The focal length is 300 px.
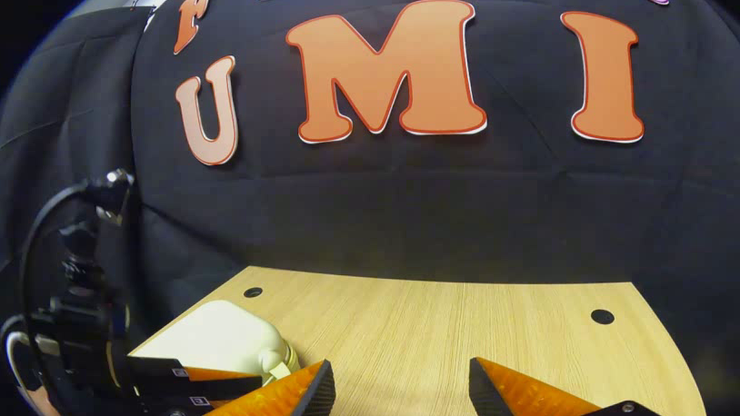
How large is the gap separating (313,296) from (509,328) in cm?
47.5

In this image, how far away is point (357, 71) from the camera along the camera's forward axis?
50.2cm

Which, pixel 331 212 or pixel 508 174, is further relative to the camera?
pixel 331 212

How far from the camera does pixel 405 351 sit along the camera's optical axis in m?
0.474

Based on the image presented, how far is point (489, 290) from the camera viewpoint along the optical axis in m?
0.616

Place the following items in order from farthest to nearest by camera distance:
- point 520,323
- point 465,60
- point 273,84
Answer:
point 273,84 → point 520,323 → point 465,60

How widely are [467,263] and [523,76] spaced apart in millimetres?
462

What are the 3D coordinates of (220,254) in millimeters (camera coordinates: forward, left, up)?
(882, 510, -164)

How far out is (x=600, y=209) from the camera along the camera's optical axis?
0.451m

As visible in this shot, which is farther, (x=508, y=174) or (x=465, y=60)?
(x=508, y=174)

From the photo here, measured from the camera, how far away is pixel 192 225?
33.95 inches

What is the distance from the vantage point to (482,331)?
19.20 inches

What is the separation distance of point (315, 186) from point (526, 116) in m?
0.469

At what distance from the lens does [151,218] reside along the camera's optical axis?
34.90 inches

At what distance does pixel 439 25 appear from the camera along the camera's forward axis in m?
0.415

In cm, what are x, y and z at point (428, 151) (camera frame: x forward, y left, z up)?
(53.2, -10.8, 12.3)

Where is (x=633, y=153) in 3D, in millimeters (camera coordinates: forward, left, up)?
(375, -492, 142)

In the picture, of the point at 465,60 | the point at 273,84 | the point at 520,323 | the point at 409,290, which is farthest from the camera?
the point at 409,290

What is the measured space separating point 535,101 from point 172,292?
132.9 centimetres

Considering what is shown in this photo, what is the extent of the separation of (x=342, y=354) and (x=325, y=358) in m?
0.035

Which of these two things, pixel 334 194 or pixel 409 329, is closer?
pixel 409 329

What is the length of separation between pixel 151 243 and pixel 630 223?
4.871ft

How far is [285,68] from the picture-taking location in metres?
0.549
